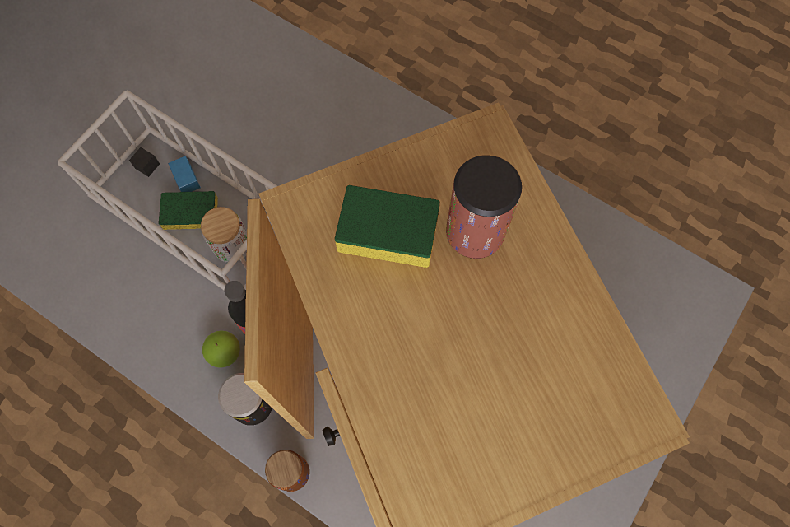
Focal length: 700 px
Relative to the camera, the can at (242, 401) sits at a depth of 1.15 m.
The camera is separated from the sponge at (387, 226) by 0.75 m.
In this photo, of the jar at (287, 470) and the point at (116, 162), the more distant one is the point at (116, 162).
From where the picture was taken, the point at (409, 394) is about 0.72 m away.
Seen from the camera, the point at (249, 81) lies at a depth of 1.50 m.
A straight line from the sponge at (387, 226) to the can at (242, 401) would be 0.54 m long.
